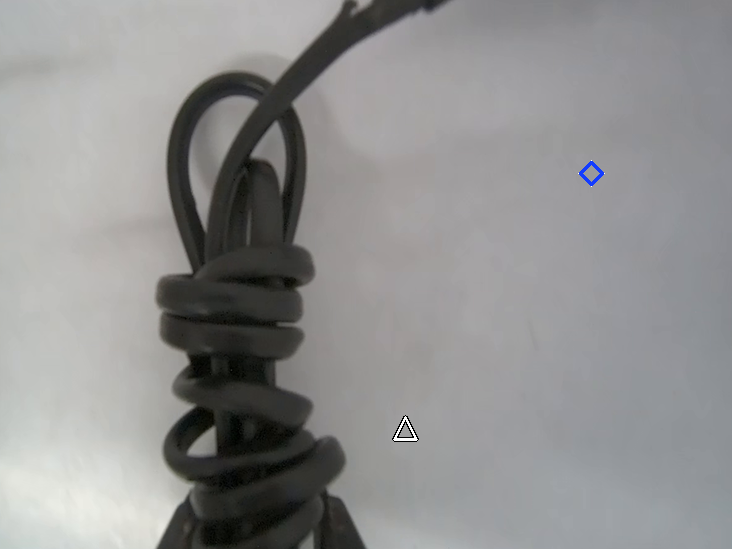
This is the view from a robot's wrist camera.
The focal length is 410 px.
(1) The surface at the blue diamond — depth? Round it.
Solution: Somewhere near 4 in.
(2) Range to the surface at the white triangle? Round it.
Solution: Somewhere near 4 in.
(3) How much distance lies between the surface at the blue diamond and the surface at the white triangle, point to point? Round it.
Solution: It's about 3 in.
